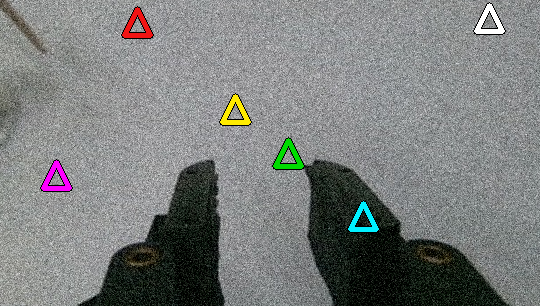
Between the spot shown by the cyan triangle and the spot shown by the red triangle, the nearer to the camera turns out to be the spot shown by the cyan triangle.
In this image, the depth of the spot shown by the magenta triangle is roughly 19cm.
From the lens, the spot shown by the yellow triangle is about 21cm away.
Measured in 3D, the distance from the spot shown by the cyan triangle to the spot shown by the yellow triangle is 14cm.
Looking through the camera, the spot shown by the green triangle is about 19cm away.
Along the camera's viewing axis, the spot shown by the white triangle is 23cm out.
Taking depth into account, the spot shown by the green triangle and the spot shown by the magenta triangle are 12cm apart.
